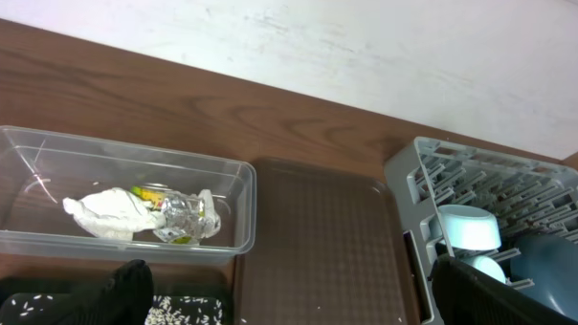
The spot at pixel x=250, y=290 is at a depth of 0.444 m.
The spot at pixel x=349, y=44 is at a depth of 0.610 m.
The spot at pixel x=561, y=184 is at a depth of 0.753 m.
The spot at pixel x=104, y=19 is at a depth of 0.564 m.
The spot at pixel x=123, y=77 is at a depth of 0.577 m.
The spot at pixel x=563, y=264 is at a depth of 0.532 m.
